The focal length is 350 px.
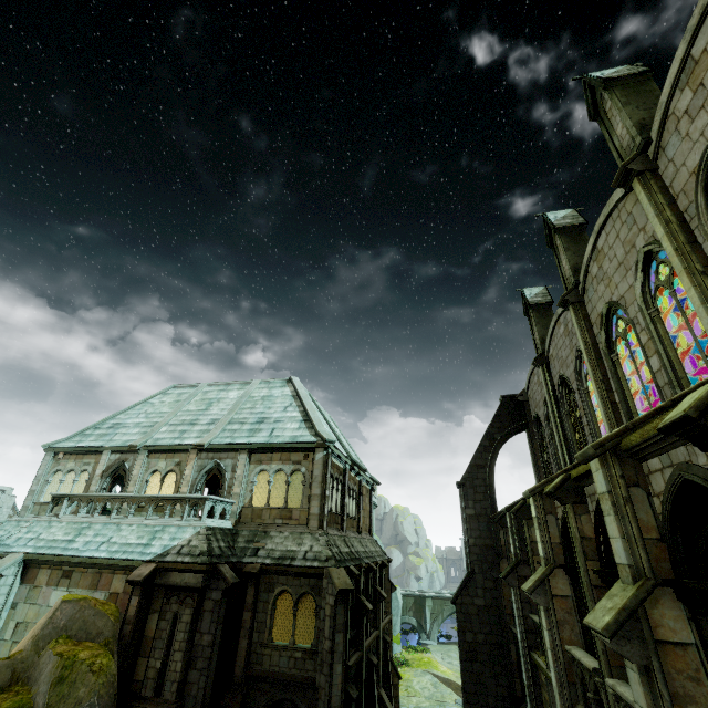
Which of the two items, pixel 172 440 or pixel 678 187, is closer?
pixel 678 187

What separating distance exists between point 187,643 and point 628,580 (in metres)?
14.5

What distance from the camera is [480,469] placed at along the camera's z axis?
76.4 feet

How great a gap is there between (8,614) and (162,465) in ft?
25.9

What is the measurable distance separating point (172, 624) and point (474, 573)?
16.0 metres

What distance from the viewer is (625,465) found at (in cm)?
643

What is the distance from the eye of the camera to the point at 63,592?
1476cm

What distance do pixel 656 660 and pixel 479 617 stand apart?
59.2ft

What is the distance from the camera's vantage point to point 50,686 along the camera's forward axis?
991cm

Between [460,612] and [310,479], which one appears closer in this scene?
[310,479]

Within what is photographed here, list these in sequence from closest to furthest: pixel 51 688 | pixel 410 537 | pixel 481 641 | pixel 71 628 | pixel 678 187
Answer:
pixel 678 187 < pixel 51 688 < pixel 71 628 < pixel 481 641 < pixel 410 537

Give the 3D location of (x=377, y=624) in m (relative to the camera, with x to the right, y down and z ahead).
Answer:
(1.42, 16.13, 21.11)

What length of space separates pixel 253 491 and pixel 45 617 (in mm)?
8447

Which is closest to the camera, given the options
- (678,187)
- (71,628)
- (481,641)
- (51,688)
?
(678,187)

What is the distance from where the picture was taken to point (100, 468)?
20.8m

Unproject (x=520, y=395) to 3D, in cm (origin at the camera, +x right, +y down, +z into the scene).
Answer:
(1171, 292, 2489)

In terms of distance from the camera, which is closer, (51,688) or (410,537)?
(51,688)

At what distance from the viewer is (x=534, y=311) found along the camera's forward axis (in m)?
21.2

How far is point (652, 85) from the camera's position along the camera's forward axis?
10633mm

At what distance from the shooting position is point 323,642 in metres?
13.4

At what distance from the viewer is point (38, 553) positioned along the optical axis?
15766mm

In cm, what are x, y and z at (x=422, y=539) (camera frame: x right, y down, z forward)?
(1512, 4119, 7869)

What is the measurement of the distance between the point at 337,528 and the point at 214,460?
778 centimetres
